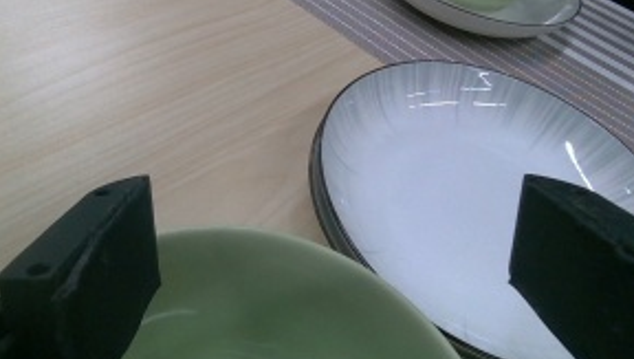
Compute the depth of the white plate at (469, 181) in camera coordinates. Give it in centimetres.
About 26.0 cm.

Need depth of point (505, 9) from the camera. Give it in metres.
Around 0.403 m.

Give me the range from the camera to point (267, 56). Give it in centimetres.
It's roughly 31.6 cm from the lens.

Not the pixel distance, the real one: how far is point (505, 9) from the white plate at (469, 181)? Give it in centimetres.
The distance is about 21.5 cm.

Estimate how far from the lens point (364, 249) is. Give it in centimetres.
Depth: 21.4 cm.

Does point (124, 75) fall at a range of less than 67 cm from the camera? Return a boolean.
True

